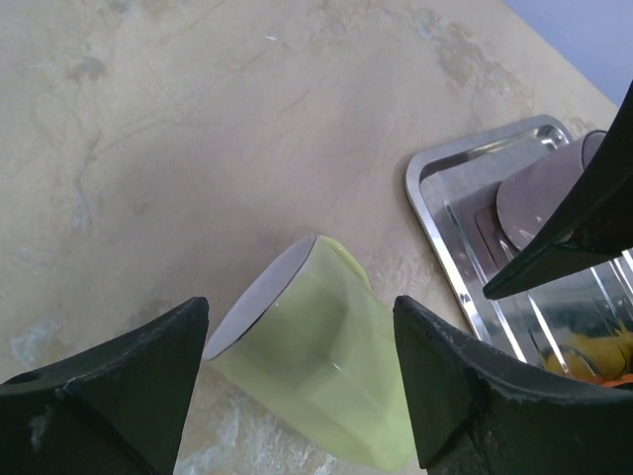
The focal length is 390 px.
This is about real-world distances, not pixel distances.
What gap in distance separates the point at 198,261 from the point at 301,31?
0.21 meters

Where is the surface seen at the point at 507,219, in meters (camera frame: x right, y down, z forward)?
(0.163, -0.019, 0.335)

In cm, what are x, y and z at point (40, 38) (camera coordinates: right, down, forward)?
(-16.8, -12.1, 22.8)

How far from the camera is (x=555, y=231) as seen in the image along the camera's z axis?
0.558ft

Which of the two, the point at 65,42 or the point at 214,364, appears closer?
the point at 214,364

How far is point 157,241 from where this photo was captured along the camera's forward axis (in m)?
0.22

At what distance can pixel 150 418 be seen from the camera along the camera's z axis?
3.79 inches

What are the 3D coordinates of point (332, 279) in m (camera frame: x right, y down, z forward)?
(0.005, 0.017, 0.173)

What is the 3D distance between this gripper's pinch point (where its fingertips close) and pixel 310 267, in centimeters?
2.4

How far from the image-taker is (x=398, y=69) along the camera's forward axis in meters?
0.35

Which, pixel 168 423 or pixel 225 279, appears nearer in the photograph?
pixel 168 423

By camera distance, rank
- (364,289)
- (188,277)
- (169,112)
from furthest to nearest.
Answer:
(169,112) → (188,277) → (364,289)

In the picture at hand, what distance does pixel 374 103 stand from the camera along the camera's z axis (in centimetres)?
32.9

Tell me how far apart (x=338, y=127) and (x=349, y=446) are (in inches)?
8.84

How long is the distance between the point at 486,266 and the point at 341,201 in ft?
0.47

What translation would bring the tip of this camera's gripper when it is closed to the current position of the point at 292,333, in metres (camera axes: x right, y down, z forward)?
(-0.004, 0.013, 0.010)

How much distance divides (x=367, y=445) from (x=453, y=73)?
1.169 ft

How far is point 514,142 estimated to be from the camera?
0.39 metres

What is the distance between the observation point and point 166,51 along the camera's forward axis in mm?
260

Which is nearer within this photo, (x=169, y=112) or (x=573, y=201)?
(x=573, y=201)

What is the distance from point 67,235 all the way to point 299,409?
15.3 cm

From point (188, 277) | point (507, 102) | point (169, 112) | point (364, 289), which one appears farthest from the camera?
point (507, 102)

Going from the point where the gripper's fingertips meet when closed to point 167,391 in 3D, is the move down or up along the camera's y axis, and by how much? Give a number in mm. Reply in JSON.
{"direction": "down", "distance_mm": 17}

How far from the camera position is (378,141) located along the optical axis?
1.043ft

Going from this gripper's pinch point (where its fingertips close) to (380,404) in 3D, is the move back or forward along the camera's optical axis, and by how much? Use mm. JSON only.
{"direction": "forward", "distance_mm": 22}

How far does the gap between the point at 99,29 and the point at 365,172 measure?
0.670ft

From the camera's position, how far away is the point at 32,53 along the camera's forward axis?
22.3 cm
